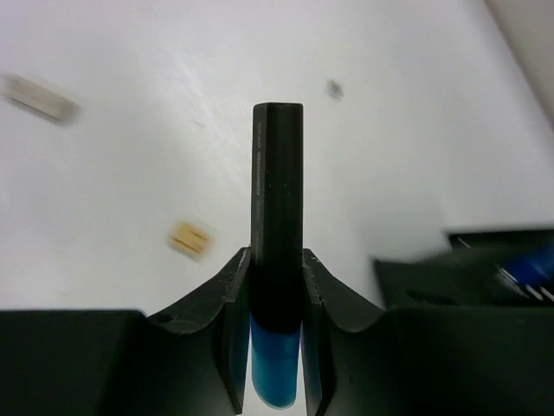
Query: The highlighter seen at (x=277, y=199) vs point (x=438, y=76), which is nearer the lens?
Result: highlighter seen at (x=277, y=199)
Query: Give me the range from the camera to point (x=382, y=58). Answer in inches. Leave out the unit.
Result: 15.3
Query: Tell me how far into the scene point (x=550, y=107) sits, measured from the camera. Answer in inches. Leave out the unit.
Result: 17.1
Query: How far from the camera would you say point (x=492, y=64) is in inches? Leave out the unit.
Result: 16.9
